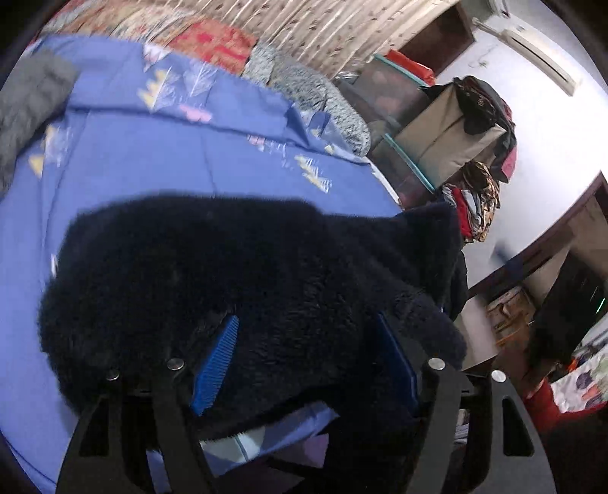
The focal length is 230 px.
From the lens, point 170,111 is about 36.9 cm away.
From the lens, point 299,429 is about 21.6 cm away.
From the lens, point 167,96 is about 36.3 cm away.
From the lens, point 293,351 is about 11.5 cm away.
